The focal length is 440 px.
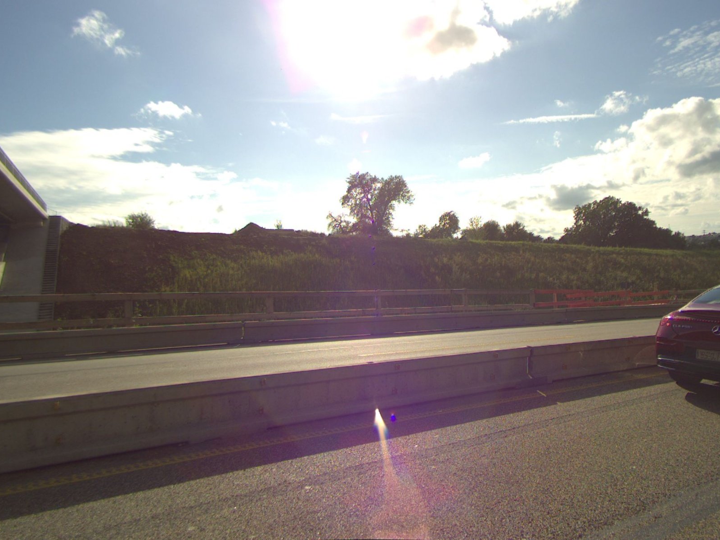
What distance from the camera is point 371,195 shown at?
79.5m

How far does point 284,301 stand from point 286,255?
840 cm

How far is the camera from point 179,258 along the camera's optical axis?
143 ft

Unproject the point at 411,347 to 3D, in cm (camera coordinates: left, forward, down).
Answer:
(-104, 895, 151)

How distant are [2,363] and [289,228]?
48.0m

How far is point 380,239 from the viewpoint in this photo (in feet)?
193

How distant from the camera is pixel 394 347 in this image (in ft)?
30.1

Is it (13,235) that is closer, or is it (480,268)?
(13,235)

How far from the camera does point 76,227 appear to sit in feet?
141

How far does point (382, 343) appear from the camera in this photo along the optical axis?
9.98 meters

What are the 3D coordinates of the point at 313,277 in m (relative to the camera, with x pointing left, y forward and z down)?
(4.84, 46.38, 0.78)

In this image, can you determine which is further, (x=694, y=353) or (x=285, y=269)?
(x=285, y=269)

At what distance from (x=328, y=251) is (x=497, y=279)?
22.8m

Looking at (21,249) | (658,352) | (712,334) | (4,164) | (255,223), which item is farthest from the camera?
(255,223)

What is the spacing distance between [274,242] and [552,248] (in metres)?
48.1

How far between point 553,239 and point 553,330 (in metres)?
72.0

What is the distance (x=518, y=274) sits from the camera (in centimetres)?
6106

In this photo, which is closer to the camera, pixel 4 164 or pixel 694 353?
pixel 694 353

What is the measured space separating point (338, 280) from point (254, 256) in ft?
29.6

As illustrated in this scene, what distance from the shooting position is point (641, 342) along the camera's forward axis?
17.0ft

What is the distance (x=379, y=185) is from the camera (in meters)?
73.7

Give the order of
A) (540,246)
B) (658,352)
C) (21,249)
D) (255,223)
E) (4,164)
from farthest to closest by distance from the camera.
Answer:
(540,246)
(255,223)
(21,249)
(4,164)
(658,352)

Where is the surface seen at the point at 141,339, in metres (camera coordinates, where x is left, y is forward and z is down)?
(4.88, 10.08, 1.50)
